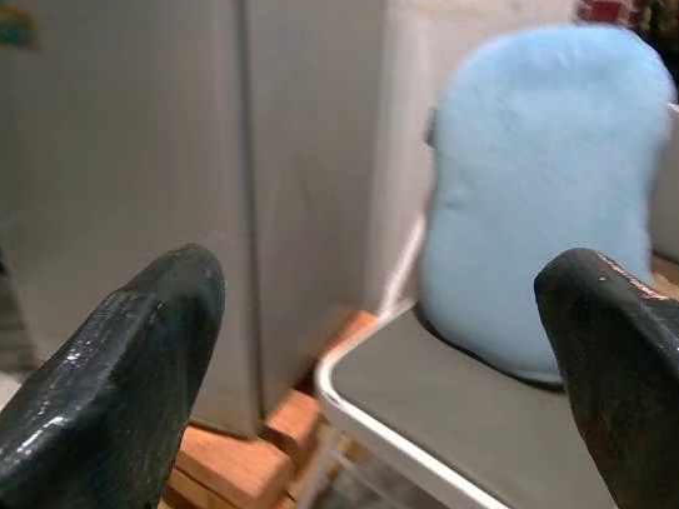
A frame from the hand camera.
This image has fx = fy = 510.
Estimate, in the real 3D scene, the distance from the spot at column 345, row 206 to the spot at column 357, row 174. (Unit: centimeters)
6.5 centimeters
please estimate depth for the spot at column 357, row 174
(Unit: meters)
0.932 meters
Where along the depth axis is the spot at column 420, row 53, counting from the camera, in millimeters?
867 millimeters
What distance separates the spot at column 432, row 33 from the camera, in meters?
0.846 meters
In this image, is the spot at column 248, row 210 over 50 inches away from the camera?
nope
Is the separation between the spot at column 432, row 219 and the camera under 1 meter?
yep
